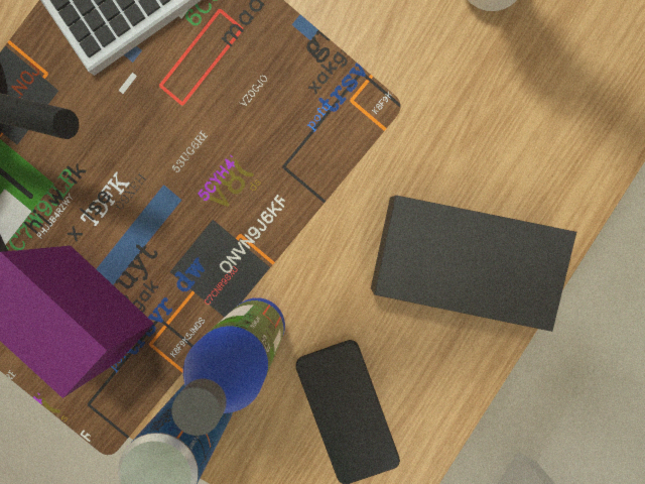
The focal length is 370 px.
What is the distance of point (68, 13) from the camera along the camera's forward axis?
388mm

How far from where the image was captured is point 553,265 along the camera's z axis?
1.212 feet

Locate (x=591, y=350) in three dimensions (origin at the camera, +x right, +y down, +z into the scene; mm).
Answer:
(929, 375, 1296)

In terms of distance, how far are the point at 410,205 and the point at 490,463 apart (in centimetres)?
135.7

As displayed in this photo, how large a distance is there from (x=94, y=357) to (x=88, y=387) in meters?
0.130

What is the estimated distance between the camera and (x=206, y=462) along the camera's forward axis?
0.328m

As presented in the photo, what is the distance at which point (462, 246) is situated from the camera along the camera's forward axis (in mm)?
370

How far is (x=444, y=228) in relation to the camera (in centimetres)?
37.0

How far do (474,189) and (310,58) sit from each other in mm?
225

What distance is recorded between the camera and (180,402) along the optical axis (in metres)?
0.228

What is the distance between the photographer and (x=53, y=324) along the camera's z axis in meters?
0.332

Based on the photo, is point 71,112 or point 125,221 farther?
point 125,221

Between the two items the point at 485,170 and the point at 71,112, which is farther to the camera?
the point at 485,170

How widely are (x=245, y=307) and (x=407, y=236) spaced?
0.576 ft

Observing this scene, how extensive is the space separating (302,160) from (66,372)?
0.986 feet

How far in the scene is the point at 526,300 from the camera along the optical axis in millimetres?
372

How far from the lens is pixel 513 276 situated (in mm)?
371

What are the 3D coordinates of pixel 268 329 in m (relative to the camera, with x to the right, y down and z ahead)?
(-0.049, 0.079, 0.340)

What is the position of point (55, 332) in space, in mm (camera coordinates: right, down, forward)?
(-237, 80, 332)

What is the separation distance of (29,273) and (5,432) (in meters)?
1.509
